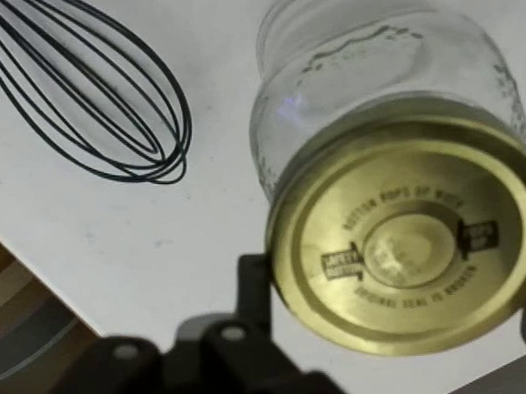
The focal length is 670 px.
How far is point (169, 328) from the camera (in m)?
0.401
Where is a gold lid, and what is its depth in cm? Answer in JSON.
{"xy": [415, 216], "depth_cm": 14.9}
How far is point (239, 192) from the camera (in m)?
0.359
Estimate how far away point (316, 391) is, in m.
0.097
